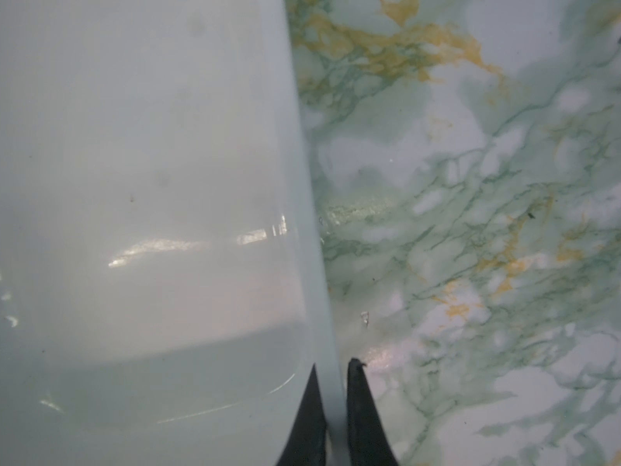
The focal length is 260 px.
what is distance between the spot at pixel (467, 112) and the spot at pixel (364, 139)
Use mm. 53 mm or so.
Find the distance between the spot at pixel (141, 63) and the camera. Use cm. Approximately 11.2 cm.
